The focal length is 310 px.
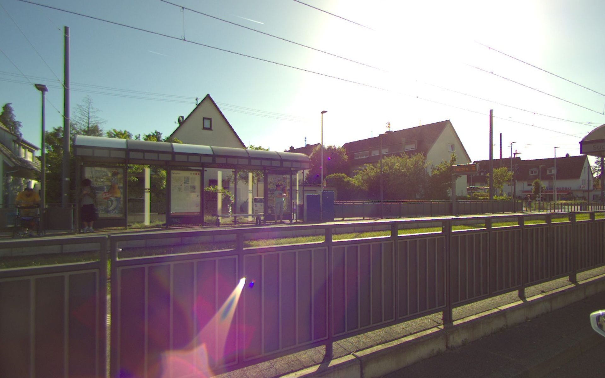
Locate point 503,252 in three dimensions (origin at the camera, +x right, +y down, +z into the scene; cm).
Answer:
(232, 69, 363)

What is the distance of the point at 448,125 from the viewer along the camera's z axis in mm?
44887

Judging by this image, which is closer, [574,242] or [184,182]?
[574,242]

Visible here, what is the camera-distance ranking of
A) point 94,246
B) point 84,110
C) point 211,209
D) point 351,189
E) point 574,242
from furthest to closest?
point 351,189 → point 84,110 → point 211,209 → point 94,246 → point 574,242

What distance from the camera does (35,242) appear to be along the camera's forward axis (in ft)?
26.4

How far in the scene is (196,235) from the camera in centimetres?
1009

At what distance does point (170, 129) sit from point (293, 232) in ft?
60.3

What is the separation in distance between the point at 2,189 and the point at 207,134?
46.3 ft

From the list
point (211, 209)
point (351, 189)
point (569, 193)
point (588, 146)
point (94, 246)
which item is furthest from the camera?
point (569, 193)

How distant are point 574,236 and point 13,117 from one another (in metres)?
57.3

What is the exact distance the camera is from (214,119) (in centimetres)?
2754

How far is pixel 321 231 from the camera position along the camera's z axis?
1189cm

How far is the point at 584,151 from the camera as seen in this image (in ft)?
29.1

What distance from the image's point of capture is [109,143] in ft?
32.0

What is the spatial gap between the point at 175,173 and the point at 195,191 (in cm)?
103

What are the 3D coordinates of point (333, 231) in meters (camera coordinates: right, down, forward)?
(1.10, 1.46, 11.79)

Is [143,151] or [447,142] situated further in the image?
[447,142]

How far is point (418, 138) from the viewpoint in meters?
44.1

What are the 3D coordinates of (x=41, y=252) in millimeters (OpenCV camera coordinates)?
(-6732, 1494, 7929)

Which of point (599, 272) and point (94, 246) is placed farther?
point (94, 246)

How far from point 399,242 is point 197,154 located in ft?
24.3

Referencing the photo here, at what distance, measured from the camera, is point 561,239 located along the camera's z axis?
4393 millimetres

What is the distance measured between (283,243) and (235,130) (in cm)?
2146
